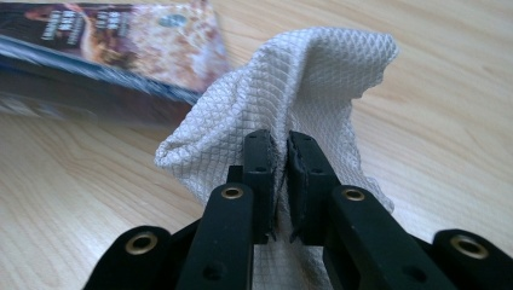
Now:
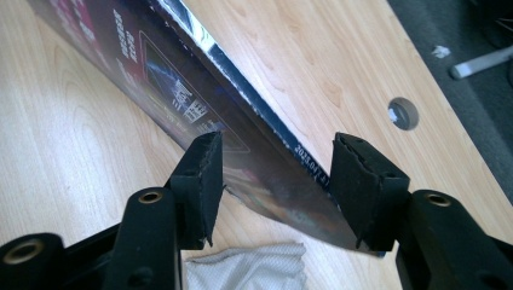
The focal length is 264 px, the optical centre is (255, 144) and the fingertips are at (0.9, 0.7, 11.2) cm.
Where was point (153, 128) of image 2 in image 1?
[68, 138]
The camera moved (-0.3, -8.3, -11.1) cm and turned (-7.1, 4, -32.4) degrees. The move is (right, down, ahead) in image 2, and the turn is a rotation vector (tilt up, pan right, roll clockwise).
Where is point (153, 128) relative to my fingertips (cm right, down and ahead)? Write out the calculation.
Match in image 1: (68, 138)
Lens distortion: small
Without the rotation = (68, 138) rotated by (7.1, -4, 32.4) degrees = (78, -9)
Disparity in y = -9 - 128 = -137 px
Pixels from centre = -9 - 144 = -153 px
Depth = (focal length * move down - pixels from centre * move ahead) / disparity = (264 * (-8.3) - (-153) * (-11.1)) / (-137) = (-2191.2 - 1698.3) / (-137) = -3889.5 / (-137) = 28.4 cm
Right of the camera = (x - centre x) * depth / focal length = (153 - 255) * 28.4 / 264 = -11.0 cm
Down from the camera = (y - centre y) * depth / focal length = (128 - 144) * 28.4 / 264 = -1.7 cm
From the fingertips = (right, down, depth) - fingertips = (-11.0, -1.7, 28.4) - (0.9, 0.7, 11.2) = (-11.9, -2.4, 17.2) cm
Would the fingertips close on that exact spot? no
